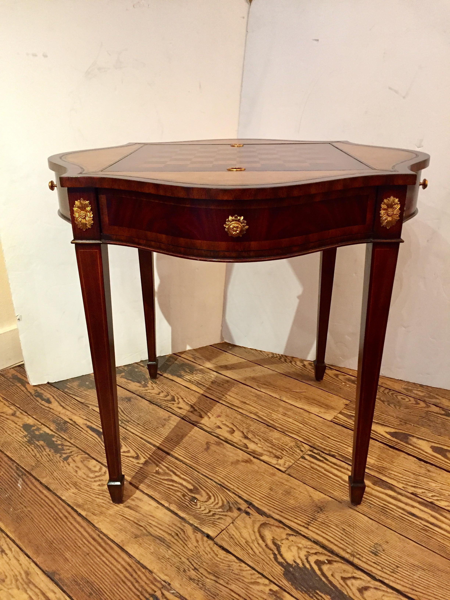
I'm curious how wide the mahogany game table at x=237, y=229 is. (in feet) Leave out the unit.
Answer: 2.7
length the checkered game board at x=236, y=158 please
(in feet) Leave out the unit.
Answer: 2.1
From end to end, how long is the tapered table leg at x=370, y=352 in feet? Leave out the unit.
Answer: 2.0
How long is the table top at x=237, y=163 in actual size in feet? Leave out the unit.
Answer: 2.9
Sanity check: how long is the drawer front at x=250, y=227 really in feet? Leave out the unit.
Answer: 1.9
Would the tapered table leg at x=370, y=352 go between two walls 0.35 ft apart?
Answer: yes
